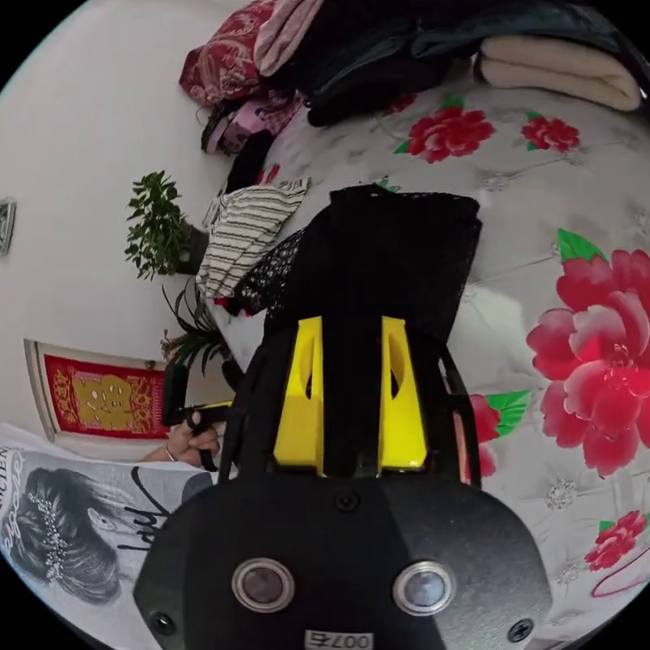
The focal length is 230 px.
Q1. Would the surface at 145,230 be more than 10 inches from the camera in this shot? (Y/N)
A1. Y

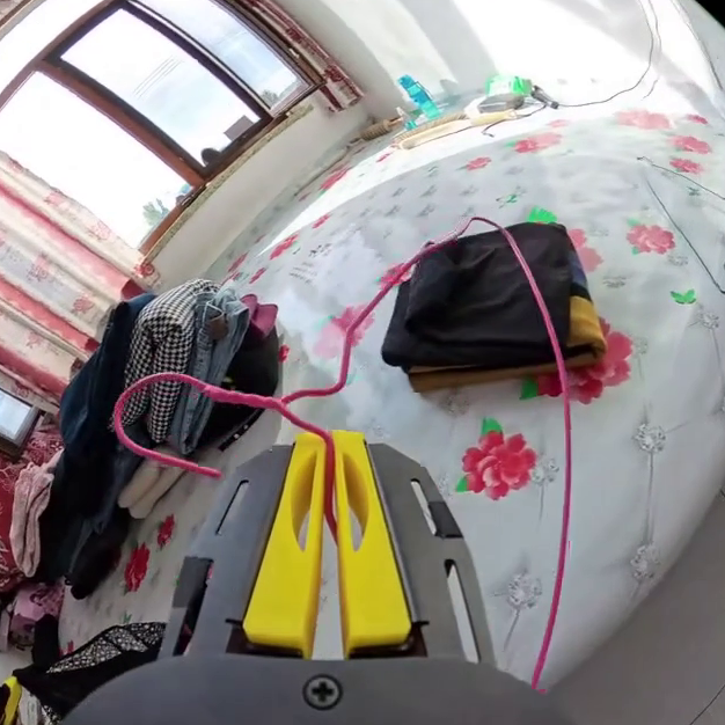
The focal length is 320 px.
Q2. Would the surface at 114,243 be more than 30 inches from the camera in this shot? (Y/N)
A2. Y

